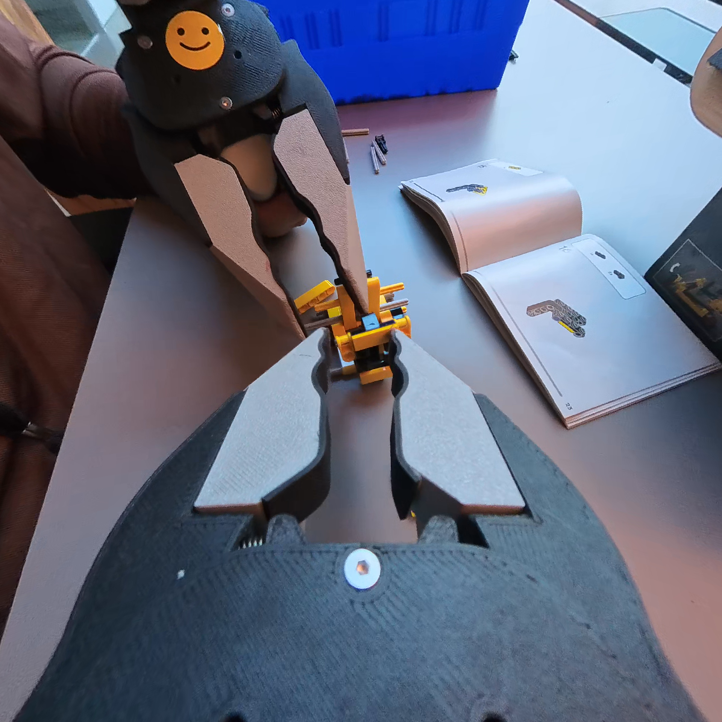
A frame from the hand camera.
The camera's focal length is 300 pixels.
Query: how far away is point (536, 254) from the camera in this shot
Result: 21.5 centimeters
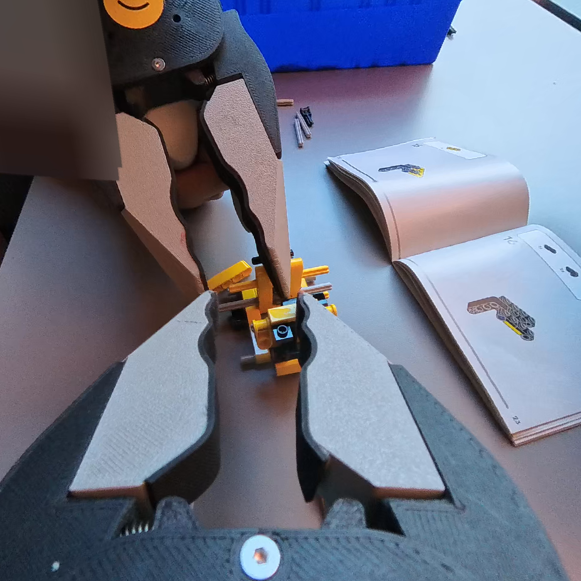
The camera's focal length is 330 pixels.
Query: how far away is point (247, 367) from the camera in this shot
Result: 18.1 centimeters
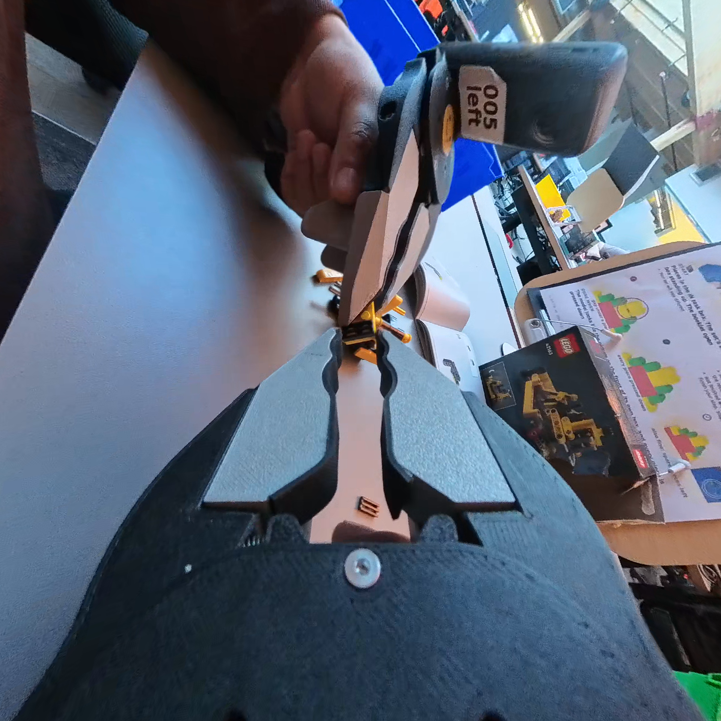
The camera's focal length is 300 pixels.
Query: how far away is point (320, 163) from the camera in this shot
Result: 18.2 centimeters
